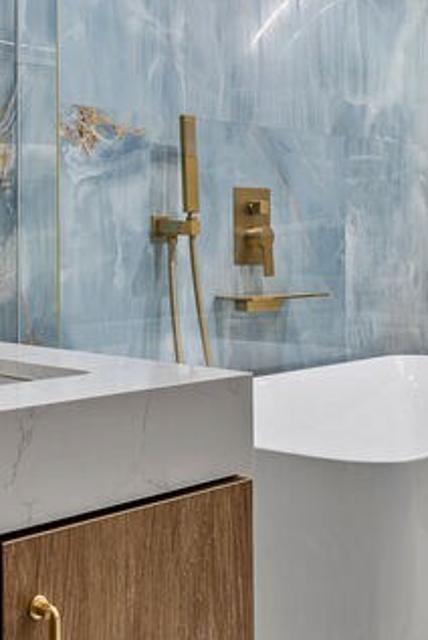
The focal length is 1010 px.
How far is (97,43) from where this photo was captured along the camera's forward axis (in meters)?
1.87

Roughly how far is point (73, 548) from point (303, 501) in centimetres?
64

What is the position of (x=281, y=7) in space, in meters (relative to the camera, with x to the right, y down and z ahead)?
(0.14, -0.65, 2.06)

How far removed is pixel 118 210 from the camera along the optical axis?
190 cm

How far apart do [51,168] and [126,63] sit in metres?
0.29

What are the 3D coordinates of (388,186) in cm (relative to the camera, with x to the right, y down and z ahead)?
(32, -24, 185)

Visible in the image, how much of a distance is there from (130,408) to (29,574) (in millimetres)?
194

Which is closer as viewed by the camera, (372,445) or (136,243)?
(136,243)

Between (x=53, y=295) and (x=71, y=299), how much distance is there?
5cm

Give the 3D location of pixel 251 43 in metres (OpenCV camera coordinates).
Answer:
(0.08, -0.57, 2.07)

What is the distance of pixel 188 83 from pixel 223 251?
1.13ft

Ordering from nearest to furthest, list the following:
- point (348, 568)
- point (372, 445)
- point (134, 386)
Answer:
point (134, 386) < point (348, 568) < point (372, 445)

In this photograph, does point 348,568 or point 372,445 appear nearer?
point 348,568

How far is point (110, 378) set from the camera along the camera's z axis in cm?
113

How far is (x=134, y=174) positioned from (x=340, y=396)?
64cm

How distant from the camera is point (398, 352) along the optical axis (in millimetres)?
1913

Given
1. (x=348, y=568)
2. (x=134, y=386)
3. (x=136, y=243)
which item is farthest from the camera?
(x=136, y=243)

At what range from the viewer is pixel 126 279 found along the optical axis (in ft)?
6.24

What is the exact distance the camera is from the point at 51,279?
1.79m

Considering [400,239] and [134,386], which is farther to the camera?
[400,239]

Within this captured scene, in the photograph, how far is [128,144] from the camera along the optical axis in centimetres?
191

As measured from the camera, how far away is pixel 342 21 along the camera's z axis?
1998 mm

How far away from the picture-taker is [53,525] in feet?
3.32
